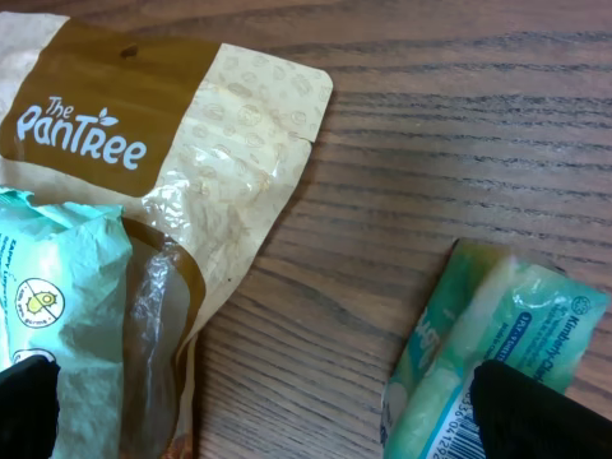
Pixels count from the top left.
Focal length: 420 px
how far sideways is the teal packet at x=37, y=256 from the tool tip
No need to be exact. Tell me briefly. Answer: 59 mm left, approximately.
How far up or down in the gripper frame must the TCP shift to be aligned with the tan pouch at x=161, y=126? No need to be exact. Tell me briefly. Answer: Approximately 44 mm up.
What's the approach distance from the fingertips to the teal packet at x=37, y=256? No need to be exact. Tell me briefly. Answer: Roughly 17 mm.
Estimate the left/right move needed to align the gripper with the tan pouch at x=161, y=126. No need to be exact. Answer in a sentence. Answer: My estimate is 39 mm left.
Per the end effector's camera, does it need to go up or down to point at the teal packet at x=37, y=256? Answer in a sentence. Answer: Nudge it up.
